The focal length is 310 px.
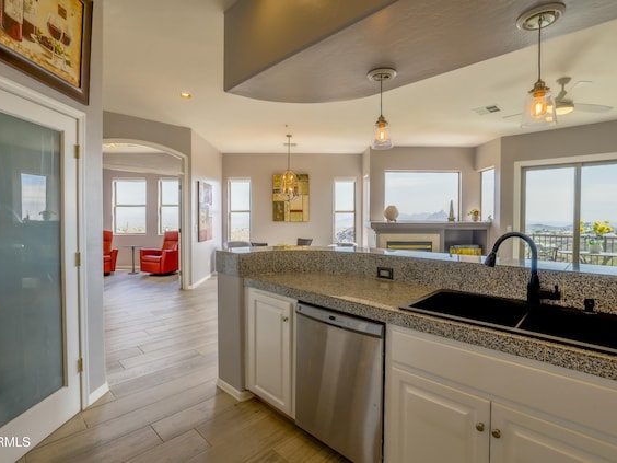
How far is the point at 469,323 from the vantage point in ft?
4.09

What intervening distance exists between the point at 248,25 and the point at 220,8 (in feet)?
1.28

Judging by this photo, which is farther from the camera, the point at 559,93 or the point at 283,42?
the point at 559,93

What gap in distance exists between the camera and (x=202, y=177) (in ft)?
20.5

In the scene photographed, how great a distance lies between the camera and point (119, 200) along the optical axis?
26.1ft

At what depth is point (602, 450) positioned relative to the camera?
99 cm

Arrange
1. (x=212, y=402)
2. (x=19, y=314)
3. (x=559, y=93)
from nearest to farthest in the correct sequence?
1. (x=19, y=314)
2. (x=212, y=402)
3. (x=559, y=93)

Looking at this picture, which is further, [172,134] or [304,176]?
[304,176]

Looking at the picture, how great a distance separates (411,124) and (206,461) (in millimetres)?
5248

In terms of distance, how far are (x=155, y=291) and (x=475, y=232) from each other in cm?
638

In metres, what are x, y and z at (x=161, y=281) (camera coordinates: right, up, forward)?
(-3.08, -1.05, 6.42)

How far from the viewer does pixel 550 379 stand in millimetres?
1057

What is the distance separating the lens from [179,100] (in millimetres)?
4175

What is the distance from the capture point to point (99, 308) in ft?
7.50

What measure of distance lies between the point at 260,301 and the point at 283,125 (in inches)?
157

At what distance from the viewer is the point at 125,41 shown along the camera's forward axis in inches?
109

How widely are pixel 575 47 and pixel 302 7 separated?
2694 millimetres

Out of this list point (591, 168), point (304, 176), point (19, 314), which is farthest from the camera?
point (304, 176)

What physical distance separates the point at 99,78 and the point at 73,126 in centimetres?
47

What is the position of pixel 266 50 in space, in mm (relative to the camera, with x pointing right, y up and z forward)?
(-274, 1166, 1995)

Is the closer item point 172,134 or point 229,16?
point 229,16

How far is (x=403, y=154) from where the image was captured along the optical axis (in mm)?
6797

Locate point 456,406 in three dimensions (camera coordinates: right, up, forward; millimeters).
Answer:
(597, -706, 1262)
